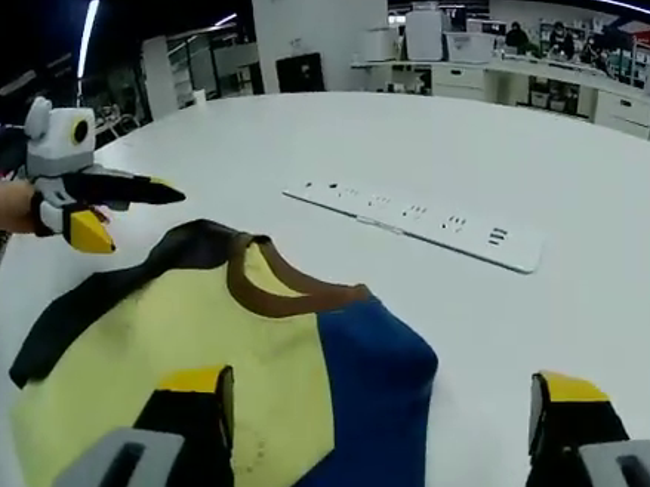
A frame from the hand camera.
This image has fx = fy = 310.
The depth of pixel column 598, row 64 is 112.8in.
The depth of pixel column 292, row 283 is 9.3in.
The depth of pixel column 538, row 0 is 132.6in.
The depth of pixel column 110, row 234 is 15.2in.
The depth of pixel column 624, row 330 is 5.3in.
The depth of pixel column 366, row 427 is 5.5in.
